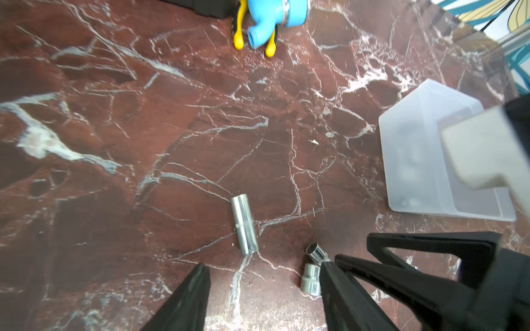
[request] The shiny chrome cylindrical socket at pixel <243, 219>: how far in front of the fingers, along the direction the hand points (centimetres)? Tell me briefly.
[reply] 6.4 cm.
[request] How far is the shiny chrome cylindrical socket at pixel <243, 219> displaced sideways from the gripper fingers (centimetres)? Tell me briefly.
[reply] 1.8 cm to the left, roughly.
